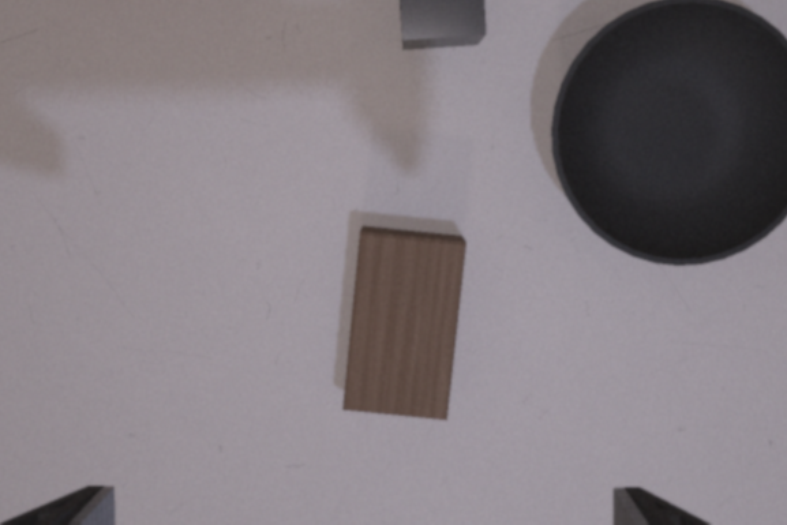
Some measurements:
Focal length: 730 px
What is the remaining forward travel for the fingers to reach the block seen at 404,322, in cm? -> Looks like 18.4cm.
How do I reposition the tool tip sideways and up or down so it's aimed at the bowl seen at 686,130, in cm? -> Move 14.4cm right and 9.2cm up to align with the bowl seen at 686,130.
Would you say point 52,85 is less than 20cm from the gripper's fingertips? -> no
